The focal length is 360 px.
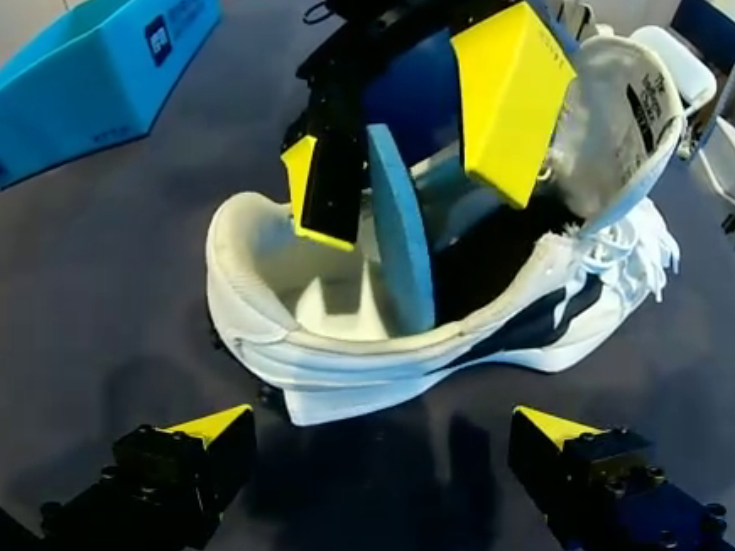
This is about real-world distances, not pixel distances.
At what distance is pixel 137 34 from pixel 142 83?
0.189 ft

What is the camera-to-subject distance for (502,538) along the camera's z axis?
14.9cm

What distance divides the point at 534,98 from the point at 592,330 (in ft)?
0.53

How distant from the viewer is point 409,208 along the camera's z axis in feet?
0.35

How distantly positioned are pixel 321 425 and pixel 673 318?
278 mm

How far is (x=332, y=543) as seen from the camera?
15.1 centimetres

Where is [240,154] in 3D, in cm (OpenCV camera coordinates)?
(-11.2, -10.5, 28.7)

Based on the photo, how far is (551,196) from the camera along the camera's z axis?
0.14 m

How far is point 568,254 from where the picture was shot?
11.2 cm

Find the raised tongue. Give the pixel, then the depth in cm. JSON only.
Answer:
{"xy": [631, 117], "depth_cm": 9.4}

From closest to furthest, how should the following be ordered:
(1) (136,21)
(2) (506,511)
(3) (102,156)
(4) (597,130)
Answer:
(4) (597,130), (2) (506,511), (1) (136,21), (3) (102,156)

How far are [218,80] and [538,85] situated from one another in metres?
0.41

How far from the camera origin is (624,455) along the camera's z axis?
5.8cm

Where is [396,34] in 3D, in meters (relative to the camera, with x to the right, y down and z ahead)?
(0.010, -0.094, 0.117)

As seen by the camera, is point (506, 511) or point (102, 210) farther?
point (102, 210)

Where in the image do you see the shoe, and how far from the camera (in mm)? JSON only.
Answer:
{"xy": [353, 362], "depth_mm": 119}

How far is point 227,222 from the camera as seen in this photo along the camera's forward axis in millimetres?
107

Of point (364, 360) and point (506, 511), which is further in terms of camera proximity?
point (506, 511)

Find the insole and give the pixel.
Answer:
(399, 235)

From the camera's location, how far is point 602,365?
0.642 feet
